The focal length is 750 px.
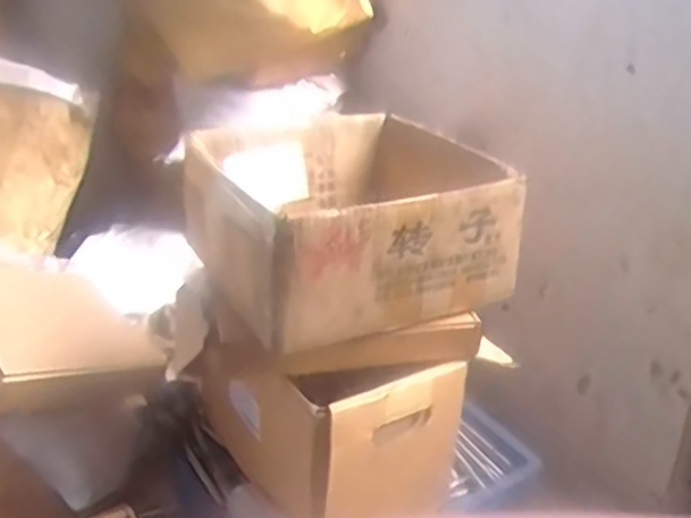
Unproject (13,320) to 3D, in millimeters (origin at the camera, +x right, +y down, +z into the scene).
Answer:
(-432, 79, 990)

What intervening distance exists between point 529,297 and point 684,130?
384 mm

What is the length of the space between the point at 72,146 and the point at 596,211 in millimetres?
881

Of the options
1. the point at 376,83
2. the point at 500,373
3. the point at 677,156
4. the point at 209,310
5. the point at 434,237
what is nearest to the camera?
the point at 434,237

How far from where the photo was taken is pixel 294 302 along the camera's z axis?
674 millimetres

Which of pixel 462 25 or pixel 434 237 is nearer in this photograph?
pixel 434 237

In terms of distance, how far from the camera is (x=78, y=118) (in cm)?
135.6

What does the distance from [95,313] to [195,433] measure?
22.2cm

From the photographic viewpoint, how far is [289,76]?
151.4 cm

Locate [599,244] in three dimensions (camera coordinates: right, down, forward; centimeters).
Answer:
(40.1, -2.3, 118.5)

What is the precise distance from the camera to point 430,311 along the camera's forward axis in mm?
757

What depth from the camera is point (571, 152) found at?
3.822ft

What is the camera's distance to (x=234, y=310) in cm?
74.2

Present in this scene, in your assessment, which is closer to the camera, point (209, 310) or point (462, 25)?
point (209, 310)

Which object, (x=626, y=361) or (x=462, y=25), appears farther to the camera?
(x=462, y=25)

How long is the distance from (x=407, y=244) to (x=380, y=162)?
28.8cm

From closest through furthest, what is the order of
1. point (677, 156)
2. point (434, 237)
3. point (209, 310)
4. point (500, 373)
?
point (434, 237) < point (209, 310) < point (677, 156) < point (500, 373)

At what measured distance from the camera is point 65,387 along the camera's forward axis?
82.4cm

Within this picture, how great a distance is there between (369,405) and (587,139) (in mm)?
629

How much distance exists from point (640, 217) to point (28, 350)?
89.9cm

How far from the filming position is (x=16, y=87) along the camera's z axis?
1330 mm

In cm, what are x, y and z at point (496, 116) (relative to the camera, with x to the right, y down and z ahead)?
(27.0, -25.5, 133.6)

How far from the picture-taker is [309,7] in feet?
4.66
